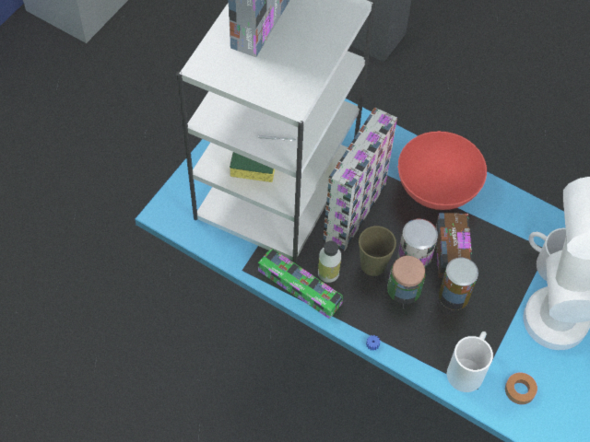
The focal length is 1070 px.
estimated depth of the spot at (206, 131) = 6.9ft.
the spot at (452, 291)–the box seen at (300, 283) distance = 1.0ft.
depth order the jar seen at (406, 279) vs the spot at (250, 303) - farther = The spot at (250, 303).
the box seen at (300, 283) z distance from camera = 7.5ft.
